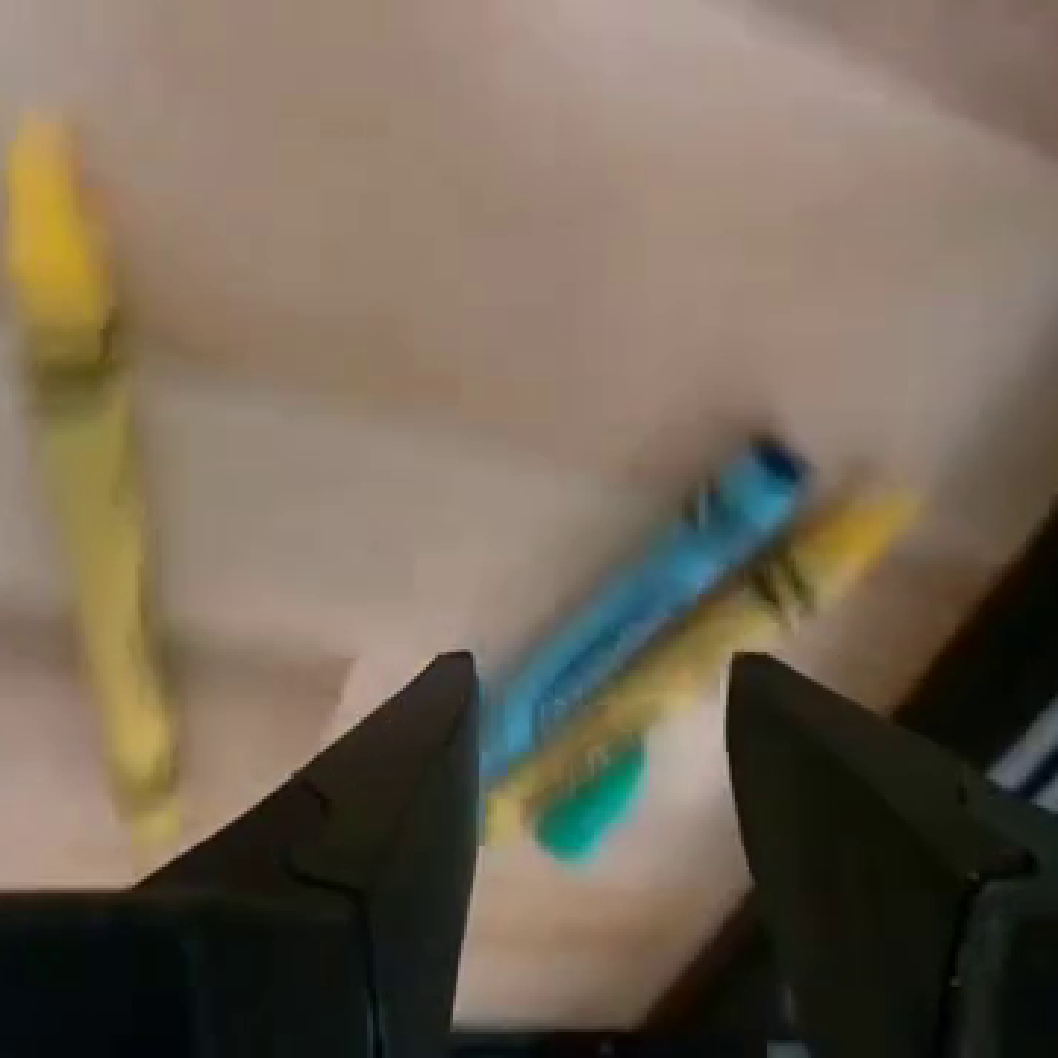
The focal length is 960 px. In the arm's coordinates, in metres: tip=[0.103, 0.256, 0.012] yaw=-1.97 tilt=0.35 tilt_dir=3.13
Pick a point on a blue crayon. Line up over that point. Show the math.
Blue crayon: pixel (747, 504)
Spot straight below the gripper: (587, 573)
Error right in the image ≈ 0.019 m
Error up in the image ≈ 0.010 m
Image right, in the arm's axes = (cos(yaw), sin(yaw)) = (cos(-1.97), sin(-1.97)) = (-0.389, -0.921)
Image up, in the arm's axes = (-sin(yaw), cos(yaw)) = (0.921, -0.389)
Move = error right · image right + error up · image up = 0.019 · (-0.389, -0.921) + 0.010 · (0.921, -0.389) = (0.002, -0.021) m
Goal = tip + move = (0.103, 0.256) + (0.002, -0.021) = (0.105, 0.235) m
Distance to move = √(0.002² + (-0.021)²) = 0.021 m
Lined up already (within 0.02 m)? 0.021 ≥ 0.02, so no
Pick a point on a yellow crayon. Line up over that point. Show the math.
Yellow crayon: pixel (74, 371)
Spot straight below the gripper: (587, 573)
Error right in the image ≈ -0.054 m
Error up in the image ≈ 0.035 m
Image right, in the arm's axes = (cos(yaw), sin(yaw)) = (cos(-1.97), sin(-1.97)) = (-0.389, -0.921)
Image up, in the arm's axes = (-sin(yaw), cos(yaw)) = (0.921, -0.389)
Move = error right · image right + error up · image up = -0.054 · (-0.389, -0.921) + 0.035 · (0.921, -0.389) = (0.053, 0.036) m
Goal = tip + move = (0.103, 0.256) + (0.053, 0.036) = (0.156, 0.292) m
Distance to move = √(0.053² + 0.036²) = 0.064 m
Lined up already (within 0.02 m)? 0.064 ≥ 0.02, so no
